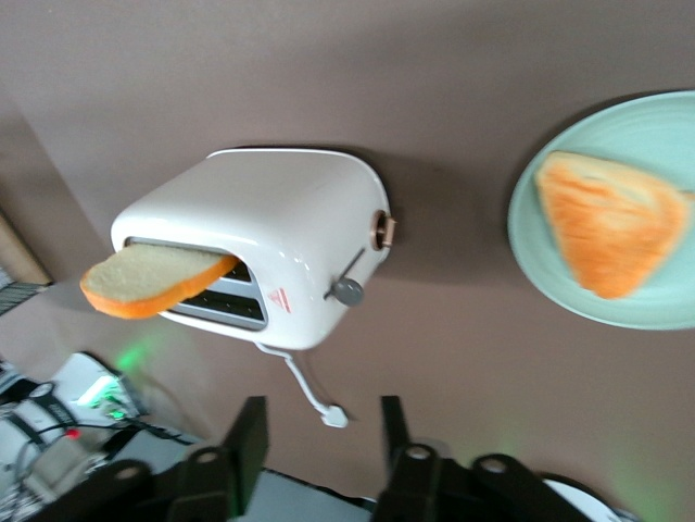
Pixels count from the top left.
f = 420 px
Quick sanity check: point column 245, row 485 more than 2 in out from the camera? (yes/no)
yes
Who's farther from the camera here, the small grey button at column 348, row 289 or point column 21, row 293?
point column 21, row 293
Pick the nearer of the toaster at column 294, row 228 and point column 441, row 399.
the toaster at column 294, row 228
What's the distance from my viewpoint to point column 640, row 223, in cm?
29.8 cm
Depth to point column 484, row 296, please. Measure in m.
0.441 m
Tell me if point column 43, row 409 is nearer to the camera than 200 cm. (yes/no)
yes
